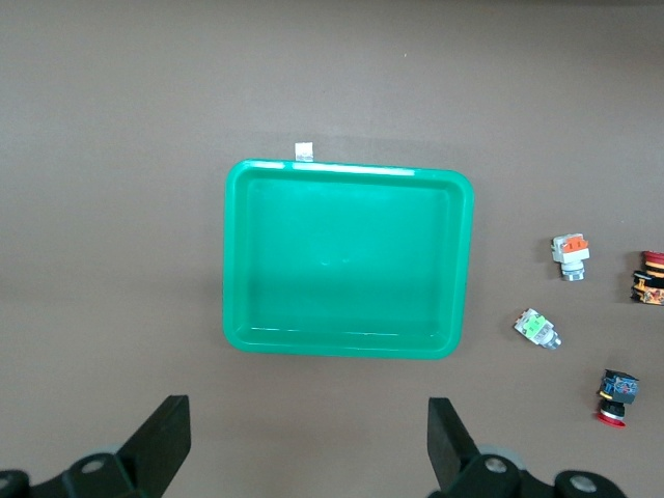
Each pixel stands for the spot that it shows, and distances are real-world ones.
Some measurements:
> how far between the point at (277, 354) and the point at (276, 53)
42.1 centimetres.
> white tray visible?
No.
> Please report the distance between the lens and the point at (178, 215).
56.2 centimetres.
> Is the green tray seen at (342, 259) less than 30 centimetres out from the lens?
No.
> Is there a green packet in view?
No.
